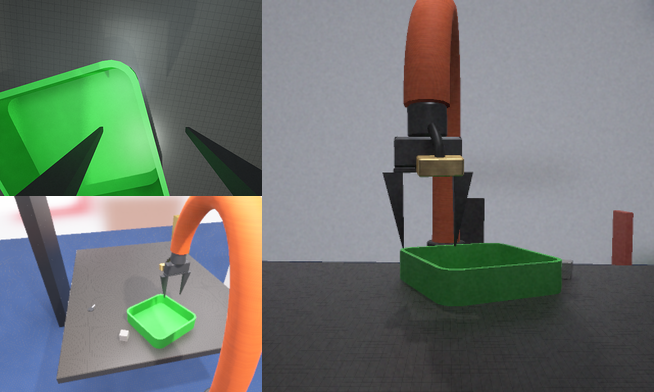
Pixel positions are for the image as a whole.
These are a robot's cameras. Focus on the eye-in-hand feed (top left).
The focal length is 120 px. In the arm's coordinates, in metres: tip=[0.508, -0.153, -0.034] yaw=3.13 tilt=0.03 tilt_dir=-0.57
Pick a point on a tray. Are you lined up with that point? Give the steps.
Tray: pixel (72, 119)
Going straight down, the gripper lands at: (142, 119)
Offset right in the picture ≈ -0.099 m
Offset up in the picture ≈ -0.020 m
Picture right, in the arm's axes = (cos(yaw), sin(yaw)) = (cos(3.13), sin(3.13)) = (-1.000, 0.012)
Picture up, in the arm's axes = (-sin(yaw), cos(yaw)) = (-0.012, -1.000)
Move = offset right × picture right + offset up × picture up = -0.099 × (-1.000, 0.012) + (-0.020) × (-0.012, -1.000) = (0.099, 0.019) m
Goal = tip + move = (0.508, -0.153) + (0.099, 0.019) = (0.607, -0.134) m
Length of the move = √(0.099² + 0.019²) = 0.101 m
Lined up (within 0.02 m)? 0.101 ≥ 0.02, so no
